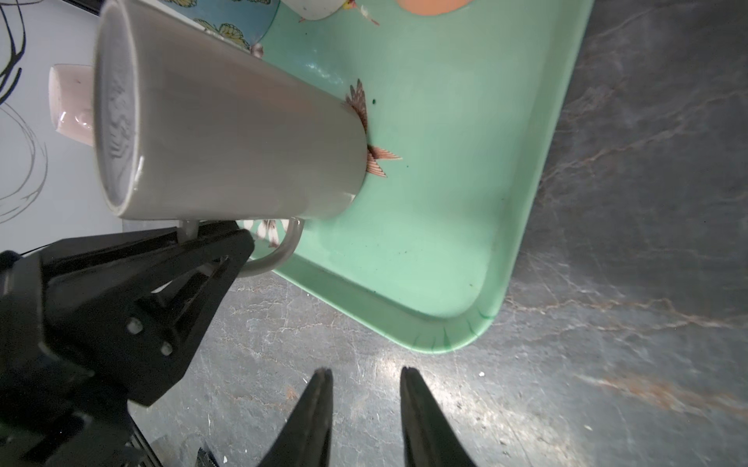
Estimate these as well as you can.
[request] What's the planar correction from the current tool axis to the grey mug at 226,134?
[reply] It's 5.8cm to the left and 7.4cm up in the gripper's frame.
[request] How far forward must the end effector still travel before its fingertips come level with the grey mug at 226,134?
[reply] It's 5.0cm.
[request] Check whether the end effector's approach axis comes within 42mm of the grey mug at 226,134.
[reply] no
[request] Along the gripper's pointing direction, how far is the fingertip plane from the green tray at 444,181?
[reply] Around 8.1cm to go.
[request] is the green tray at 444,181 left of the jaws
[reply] no
